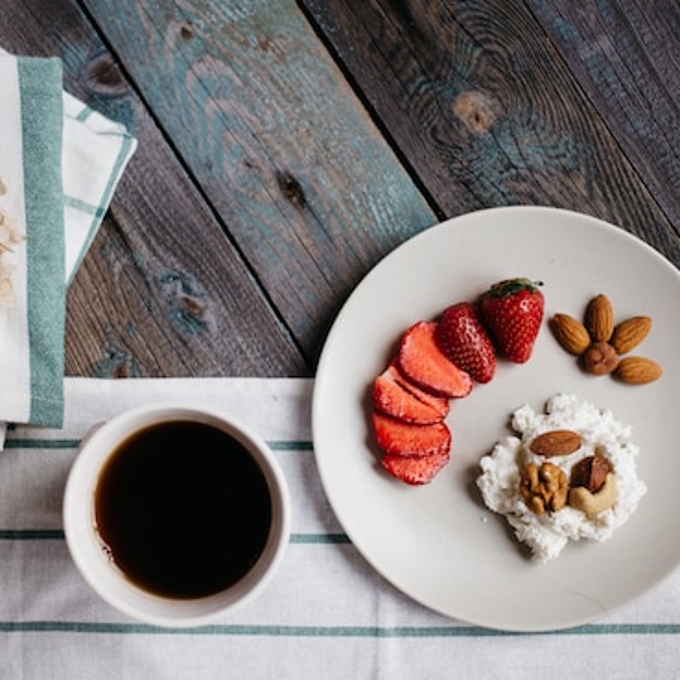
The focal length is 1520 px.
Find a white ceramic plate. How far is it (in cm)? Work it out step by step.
Location: (450, 505)
Endpoints: (395, 583), (660, 255)
Span in pixels = √((660 − 395)² + (583 − 255)²) = 422 px
Actual span ≈ 21.1 cm
Depth = focal length × actual span / span in pixels = 1520 × 21.1 / 422 = 76.0 cm
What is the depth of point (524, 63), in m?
0.797
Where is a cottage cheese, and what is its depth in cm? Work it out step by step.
Location: (564, 518)
Endpoints: (507, 518), (625, 424)
Span in pixels = √((625 − 507)² + (518 − 424)²) = 151 px
Actual span ≈ 7.5 cm
Depth = focal length × actual span / span in pixels = 1520 × 7.5 / 151 = 75.5 cm
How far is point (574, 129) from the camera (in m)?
0.796
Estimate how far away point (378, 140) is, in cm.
78.9
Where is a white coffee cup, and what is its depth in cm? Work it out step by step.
Location: (109, 551)
Endpoints: (76, 459), (271, 575)
Span in pixels = √((271 − 76)² + (575 − 459)²) = 227 px
Actual span ≈ 10.6 cm
Depth = focal length × actual span / span in pixels = 1520 × 10.6 / 227 = 71.0 cm
